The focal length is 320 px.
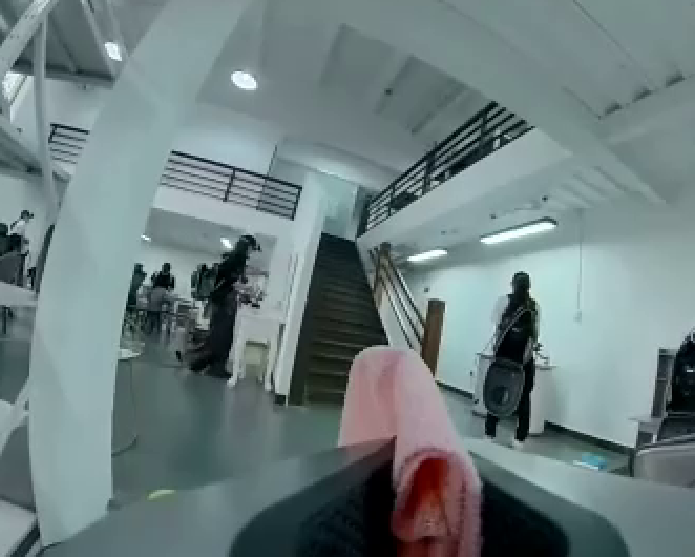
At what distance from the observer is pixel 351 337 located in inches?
162.44

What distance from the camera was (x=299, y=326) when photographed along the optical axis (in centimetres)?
300.8

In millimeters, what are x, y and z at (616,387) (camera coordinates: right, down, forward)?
(2465, 1061, 2211)

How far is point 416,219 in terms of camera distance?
4.32 m

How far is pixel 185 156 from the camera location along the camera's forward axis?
18.487 ft

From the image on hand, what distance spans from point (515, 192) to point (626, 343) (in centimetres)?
187.1

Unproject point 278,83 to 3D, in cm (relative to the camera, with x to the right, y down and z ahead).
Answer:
(-146.5, -375.1, 569.1)

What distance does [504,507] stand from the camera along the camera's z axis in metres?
0.06

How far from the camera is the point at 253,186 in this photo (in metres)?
6.05

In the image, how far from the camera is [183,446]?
5.651ft

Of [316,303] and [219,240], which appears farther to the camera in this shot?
[219,240]

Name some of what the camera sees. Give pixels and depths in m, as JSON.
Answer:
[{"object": "cloth", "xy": [414, 488], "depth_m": 0.079}]

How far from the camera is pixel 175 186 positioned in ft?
18.22

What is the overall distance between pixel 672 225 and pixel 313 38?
5391 millimetres

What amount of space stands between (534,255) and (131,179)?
4032mm

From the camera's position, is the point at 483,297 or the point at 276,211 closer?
the point at 483,297

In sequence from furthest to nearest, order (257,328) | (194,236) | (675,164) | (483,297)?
(194,236)
(483,297)
(257,328)
(675,164)

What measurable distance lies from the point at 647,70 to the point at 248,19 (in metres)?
5.17
